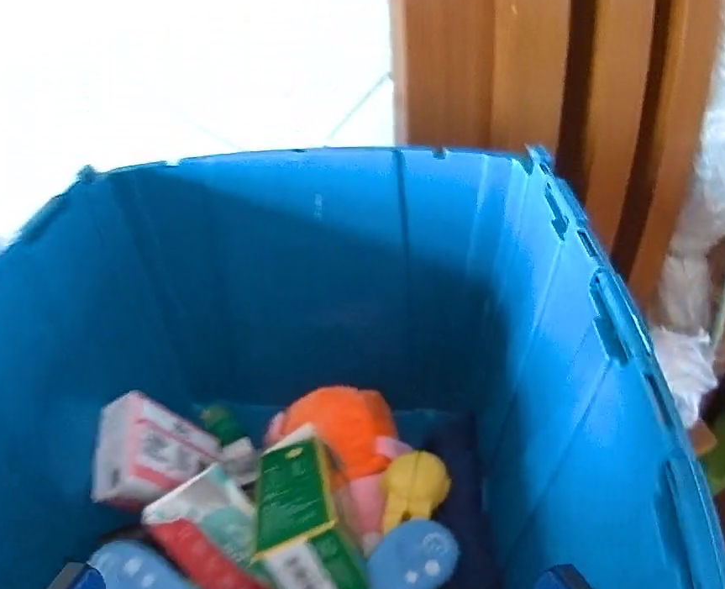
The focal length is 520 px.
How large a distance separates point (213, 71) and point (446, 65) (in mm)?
285

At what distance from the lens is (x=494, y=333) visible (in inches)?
18.16

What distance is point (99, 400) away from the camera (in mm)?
374

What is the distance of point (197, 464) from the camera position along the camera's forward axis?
0.406 metres

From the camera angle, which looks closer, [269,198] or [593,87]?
[269,198]

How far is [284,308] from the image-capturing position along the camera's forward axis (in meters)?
0.486

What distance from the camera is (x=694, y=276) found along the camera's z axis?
0.823 meters

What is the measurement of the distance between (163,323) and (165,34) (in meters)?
0.371

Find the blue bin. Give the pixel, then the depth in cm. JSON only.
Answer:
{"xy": [500, 314], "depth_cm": 44.2}

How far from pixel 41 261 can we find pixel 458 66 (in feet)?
1.643

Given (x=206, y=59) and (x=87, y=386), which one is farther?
(x=206, y=59)

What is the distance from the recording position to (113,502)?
0.348 m

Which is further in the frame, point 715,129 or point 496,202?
point 715,129

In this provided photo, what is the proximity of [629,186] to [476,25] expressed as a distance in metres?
0.378

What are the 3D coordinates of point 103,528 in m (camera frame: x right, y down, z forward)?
(-0.209, 0.179, 0.346)

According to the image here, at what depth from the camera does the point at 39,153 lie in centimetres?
57.7

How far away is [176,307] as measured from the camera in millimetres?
482

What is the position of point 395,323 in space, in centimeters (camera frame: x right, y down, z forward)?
(3.1, 2.8, 49.5)
